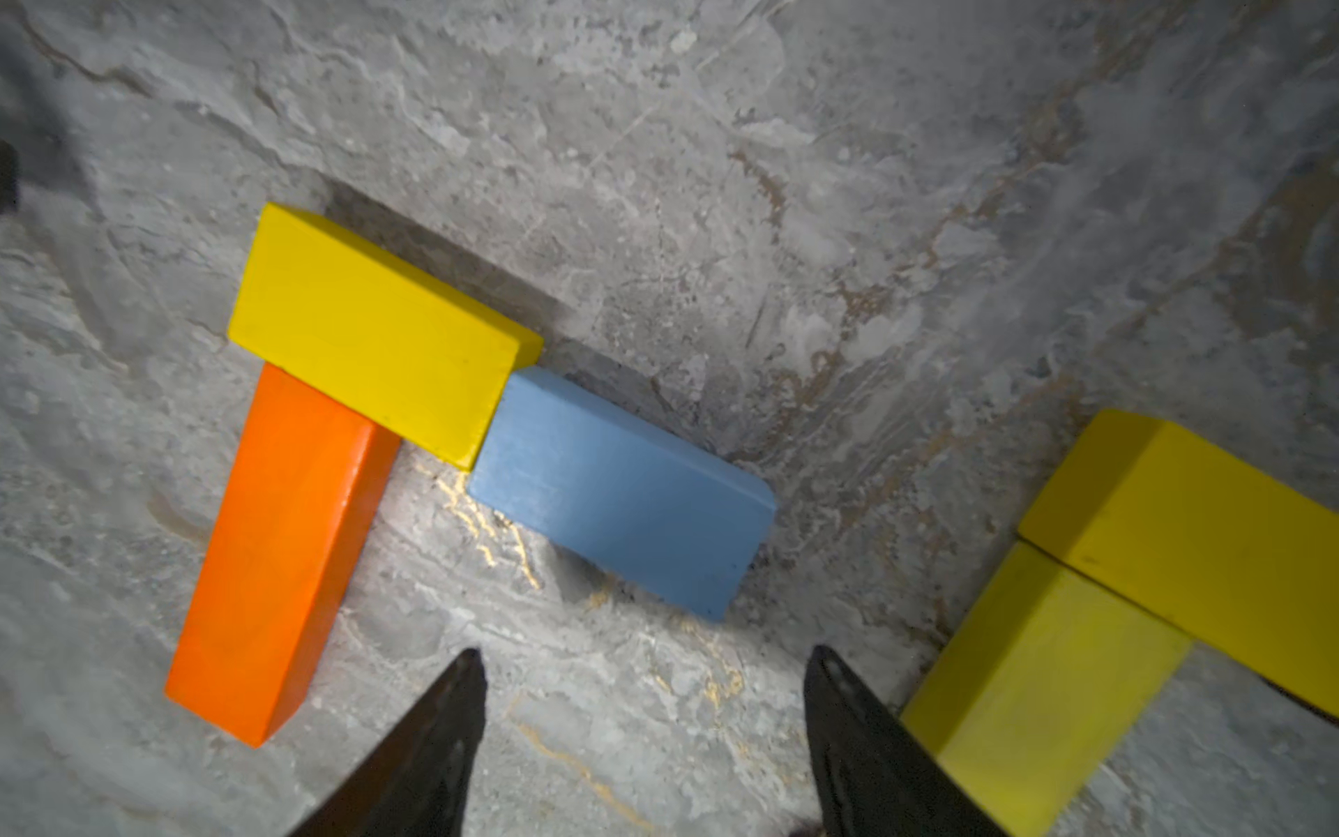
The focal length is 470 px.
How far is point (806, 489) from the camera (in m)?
0.109
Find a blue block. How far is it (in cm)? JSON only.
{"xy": [588, 475], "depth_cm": 9.7}
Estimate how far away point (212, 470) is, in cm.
12.5
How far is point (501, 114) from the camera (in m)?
0.106
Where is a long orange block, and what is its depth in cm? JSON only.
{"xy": [314, 455], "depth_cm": 10.6}
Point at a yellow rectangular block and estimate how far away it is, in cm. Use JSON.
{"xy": [1155, 513], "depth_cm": 8.6}
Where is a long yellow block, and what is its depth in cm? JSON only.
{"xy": [411, 353], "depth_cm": 9.8}
